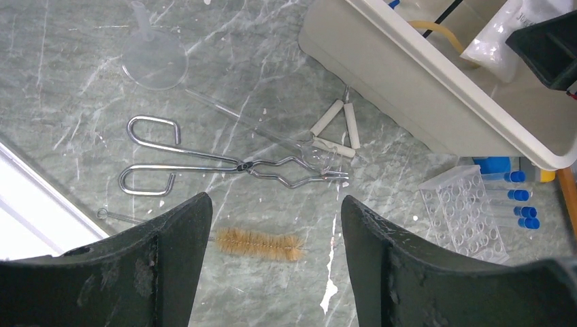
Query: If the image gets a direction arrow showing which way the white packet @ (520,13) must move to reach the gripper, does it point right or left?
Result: left
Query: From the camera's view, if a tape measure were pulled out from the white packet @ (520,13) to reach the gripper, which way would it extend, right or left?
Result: left
